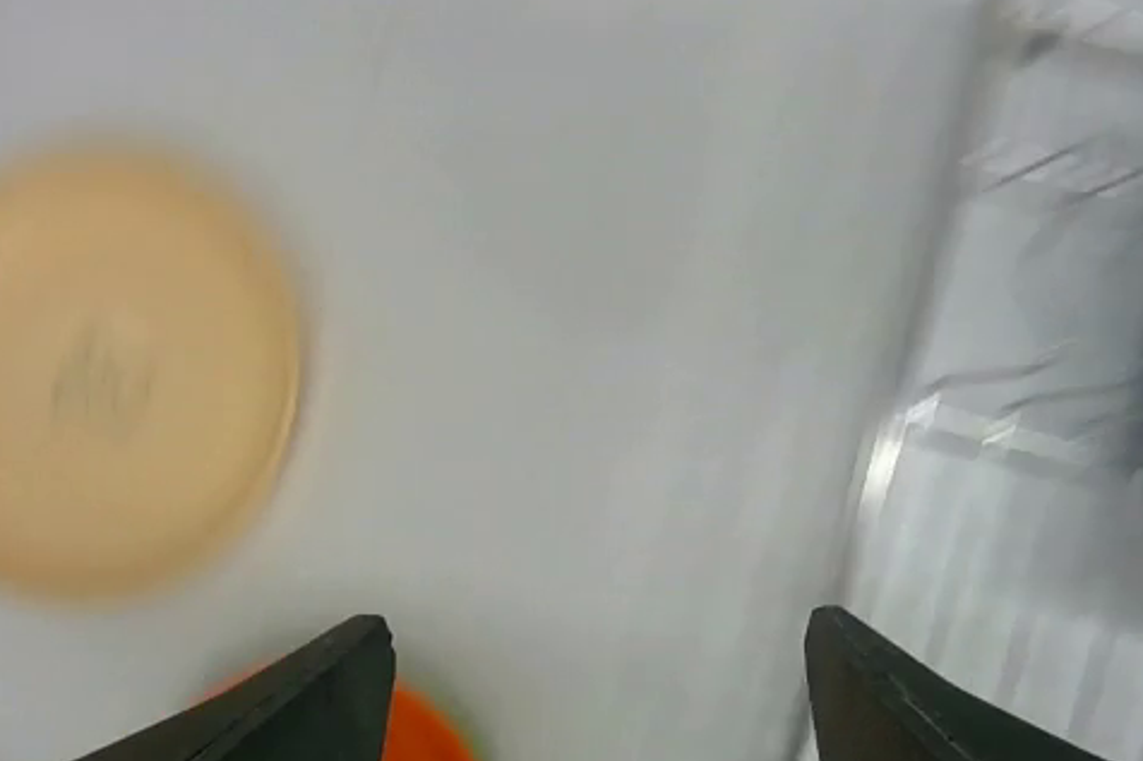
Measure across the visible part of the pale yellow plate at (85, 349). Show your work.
Actual size ≈ 21.3 cm
Opposite edges: (84, 150), (84, 596)
Apparent size = 596 - 150 = 446 px
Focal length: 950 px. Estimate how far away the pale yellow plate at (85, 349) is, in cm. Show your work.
Distance = focal length * actual size / apparent size = 950 * 21.3 / 446 = 45.4 cm
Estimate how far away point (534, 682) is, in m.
0.41
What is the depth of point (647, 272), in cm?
42.5
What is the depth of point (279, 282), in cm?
43.7
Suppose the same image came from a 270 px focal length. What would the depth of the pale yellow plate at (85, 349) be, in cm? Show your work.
Distance = focal length * actual size / apparent size = 270 * 21.3 / 446 = 12.9 cm
